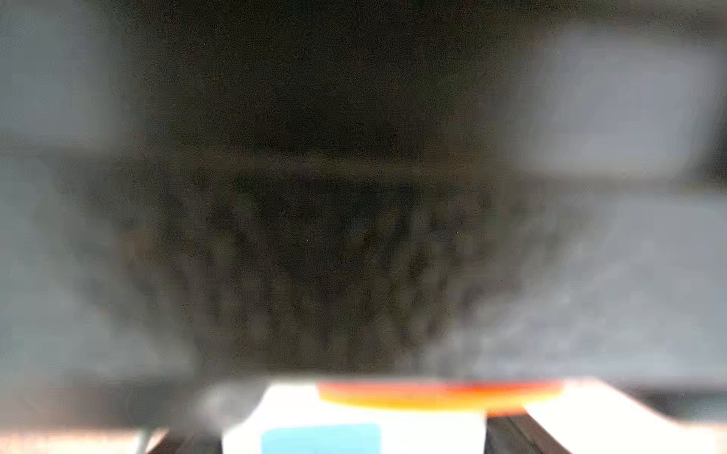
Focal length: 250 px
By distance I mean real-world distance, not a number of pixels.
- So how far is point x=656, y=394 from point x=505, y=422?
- Just about 4.3 cm.
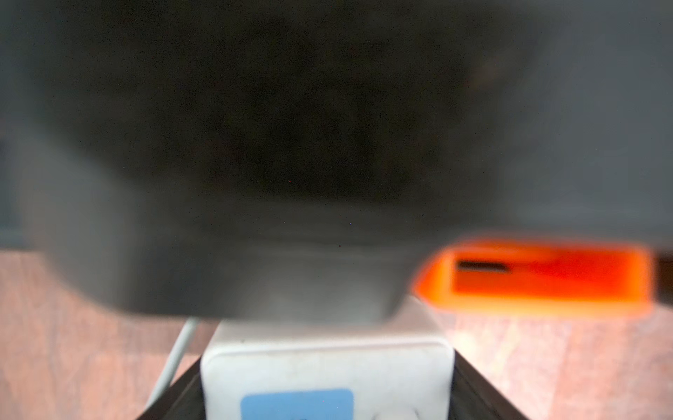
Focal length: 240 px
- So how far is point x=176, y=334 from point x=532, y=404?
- Just about 16.7 cm.
